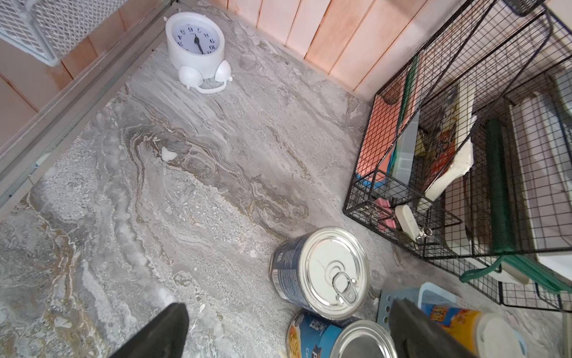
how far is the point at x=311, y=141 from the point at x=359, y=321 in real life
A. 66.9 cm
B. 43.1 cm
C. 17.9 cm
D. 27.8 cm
D.
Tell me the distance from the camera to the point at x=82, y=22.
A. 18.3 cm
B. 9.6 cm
A.
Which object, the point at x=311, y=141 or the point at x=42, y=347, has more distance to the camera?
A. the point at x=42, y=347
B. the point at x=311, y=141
B.
